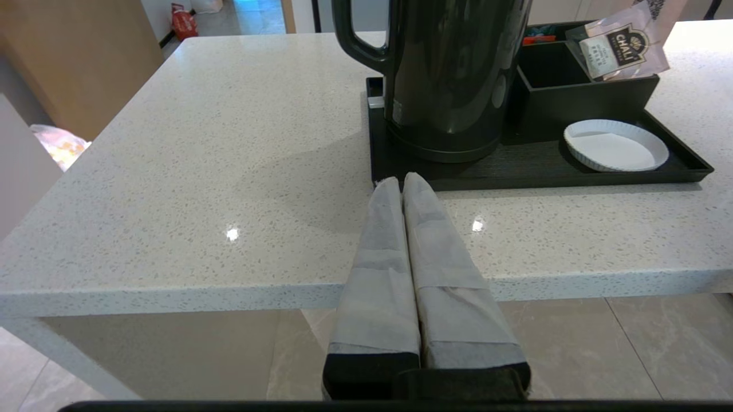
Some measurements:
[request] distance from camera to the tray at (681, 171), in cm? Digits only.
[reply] 38.7
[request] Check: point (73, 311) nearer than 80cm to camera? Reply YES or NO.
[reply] YES.
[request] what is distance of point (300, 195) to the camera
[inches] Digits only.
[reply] 16.0
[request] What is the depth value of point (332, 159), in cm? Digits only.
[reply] 44.5
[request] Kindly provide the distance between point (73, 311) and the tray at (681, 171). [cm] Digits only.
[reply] 61.7
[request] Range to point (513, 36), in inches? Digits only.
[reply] 13.0
